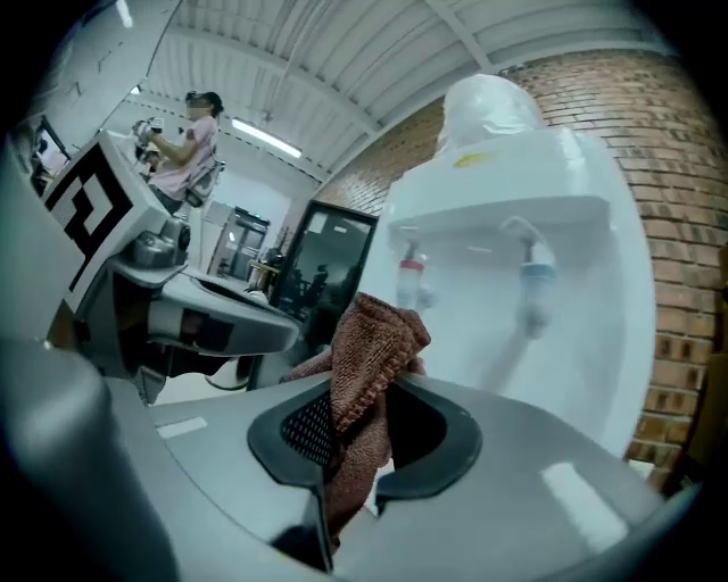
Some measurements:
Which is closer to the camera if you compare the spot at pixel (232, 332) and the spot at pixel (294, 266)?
the spot at pixel (232, 332)
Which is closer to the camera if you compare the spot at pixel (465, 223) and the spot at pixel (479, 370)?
the spot at pixel (479, 370)
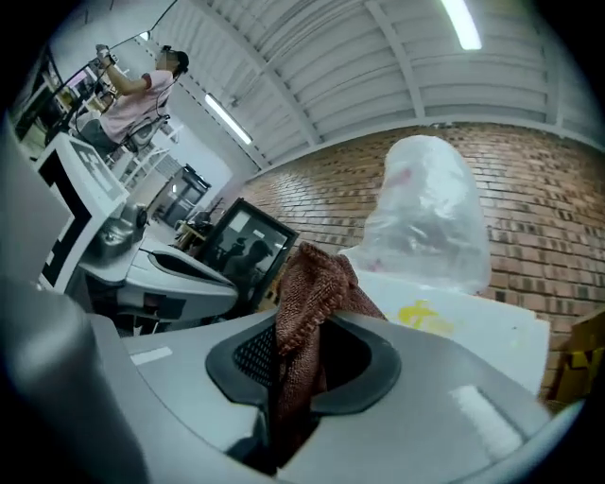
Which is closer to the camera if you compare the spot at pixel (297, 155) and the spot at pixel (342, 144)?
the spot at pixel (342, 144)
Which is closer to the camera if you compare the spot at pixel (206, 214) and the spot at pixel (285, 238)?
the spot at pixel (285, 238)
